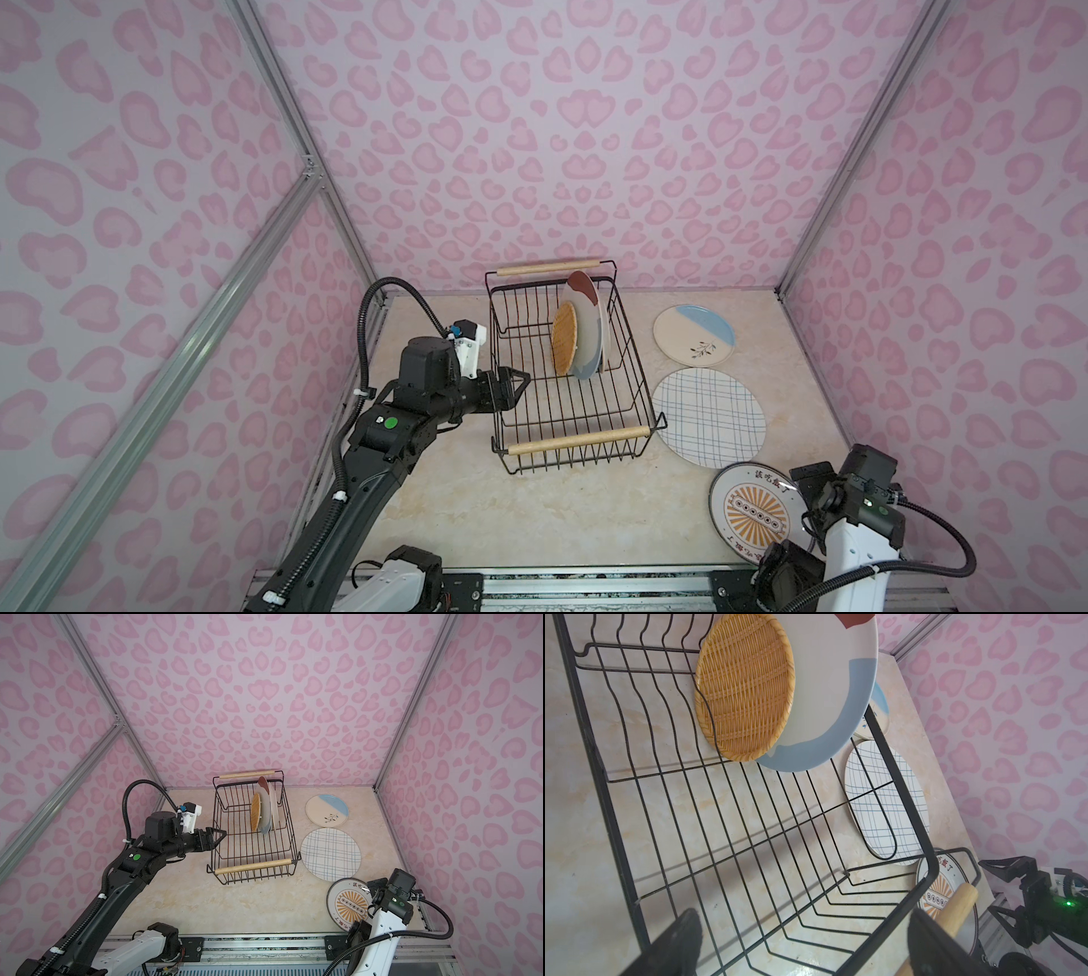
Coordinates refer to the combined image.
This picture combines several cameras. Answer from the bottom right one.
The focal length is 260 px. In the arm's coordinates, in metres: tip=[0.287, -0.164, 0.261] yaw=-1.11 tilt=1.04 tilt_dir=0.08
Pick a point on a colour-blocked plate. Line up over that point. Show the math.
Colour-blocked plate: at (833, 651)
Going straight down, the gripper lands at: (677, 918)
Error right in the picture: about 0.080 m
Error up in the picture: about 0.244 m
Picture right, in the arm's axes = (cos(yaw), sin(yaw)) = (cos(-1.11), sin(-1.11)) = (0.445, -0.896)
Picture up, in the arm's axes = (-sin(yaw), cos(yaw)) = (0.896, 0.445)
Move = error right * picture right + error up * picture up = 0.080 * (0.445, -0.896) + 0.244 * (0.896, 0.445) = (0.254, 0.037) m
Goal = tip + move = (0.287, -0.164) + (0.254, 0.037) = (0.541, -0.127) m
Distance to move = sqrt(0.254^2 + 0.037^2) = 0.257 m
Lined up to begin with (within 0.02 m)? 0.257 >= 0.02, so no
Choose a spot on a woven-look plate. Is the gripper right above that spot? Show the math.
Woven-look plate: at (747, 683)
Going straight down, the gripper lands at: (677, 918)
Error right in the picture: about 0.020 m
Error up in the picture: about 0.258 m
Picture right, in the arm's axes = (cos(yaw), sin(yaw)) = (cos(-1.11), sin(-1.11)) = (0.445, -0.896)
Picture up, in the arm's axes = (-sin(yaw), cos(yaw)) = (0.896, 0.445)
Move = error right * picture right + error up * picture up = 0.020 * (0.445, -0.896) + 0.258 * (0.896, 0.445) = (0.240, 0.097) m
Goal = tip + move = (0.287, -0.164) + (0.240, 0.097) = (0.527, -0.067) m
Distance to move = sqrt(0.240^2 + 0.097^2) = 0.259 m
Lined up (within 0.02 m)? 0.259 >= 0.02, so no
